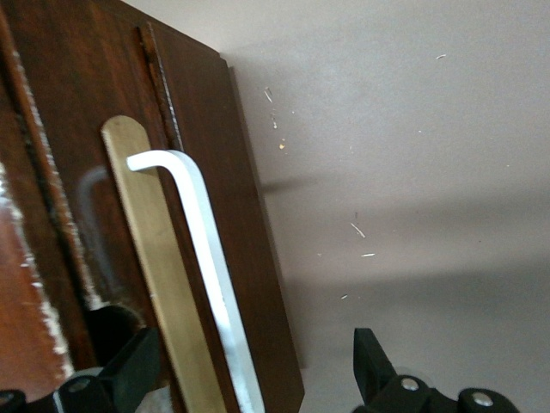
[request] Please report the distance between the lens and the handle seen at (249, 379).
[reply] 17.3 centimeters.
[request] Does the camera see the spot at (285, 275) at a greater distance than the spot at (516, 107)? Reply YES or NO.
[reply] YES.
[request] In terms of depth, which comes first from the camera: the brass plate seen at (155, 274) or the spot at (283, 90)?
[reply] The brass plate seen at (155, 274).
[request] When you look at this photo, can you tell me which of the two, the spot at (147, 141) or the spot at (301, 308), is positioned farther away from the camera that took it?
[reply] The spot at (301, 308).
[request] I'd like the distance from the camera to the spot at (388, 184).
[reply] 27.4 centimeters.
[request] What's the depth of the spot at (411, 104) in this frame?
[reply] 25.7 centimeters.
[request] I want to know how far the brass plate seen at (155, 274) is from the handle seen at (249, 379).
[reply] 7.3 centimeters.
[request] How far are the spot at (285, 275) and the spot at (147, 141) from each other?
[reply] 19.0 centimeters.
